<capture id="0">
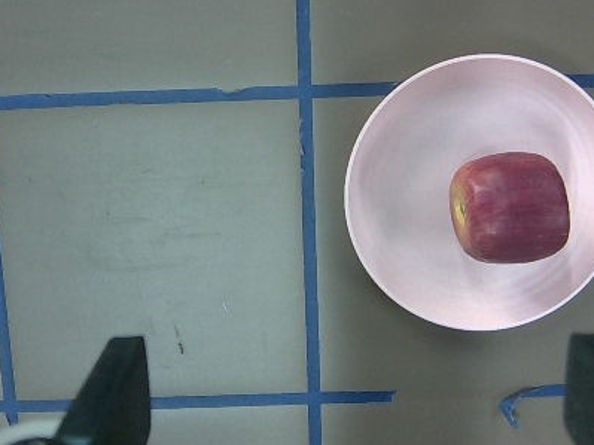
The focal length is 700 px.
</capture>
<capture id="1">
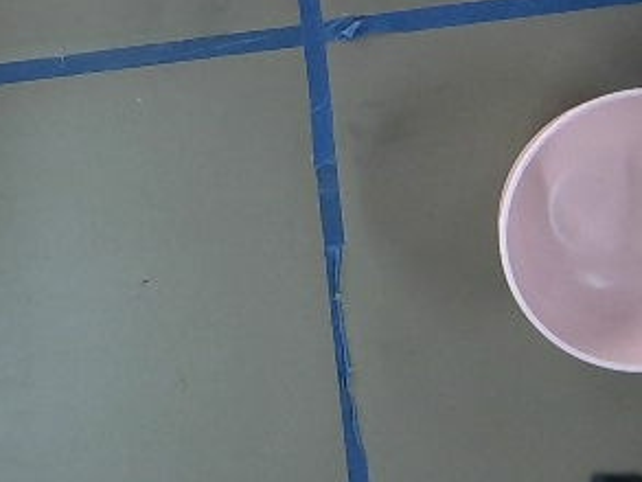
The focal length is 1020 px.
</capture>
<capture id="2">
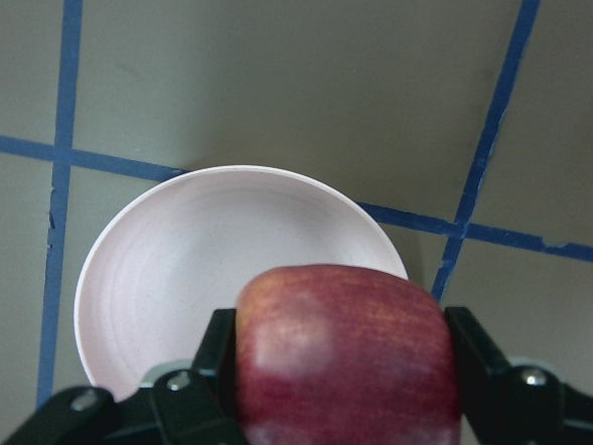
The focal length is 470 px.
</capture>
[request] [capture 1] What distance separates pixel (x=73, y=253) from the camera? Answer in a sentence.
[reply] Pixel (x=73, y=253) appears at a camera distance of 0.482 meters.
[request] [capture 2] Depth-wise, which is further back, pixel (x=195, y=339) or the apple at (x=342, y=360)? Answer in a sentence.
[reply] Given pixel (x=195, y=339) and the apple at (x=342, y=360), the farther one from the lens is pixel (x=195, y=339).
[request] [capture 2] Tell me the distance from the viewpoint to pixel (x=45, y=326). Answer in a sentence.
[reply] In camera coordinates, pixel (x=45, y=326) has a depth of 0.304 meters.
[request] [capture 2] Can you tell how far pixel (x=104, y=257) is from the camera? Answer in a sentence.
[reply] The depth of pixel (x=104, y=257) is 0.266 meters.
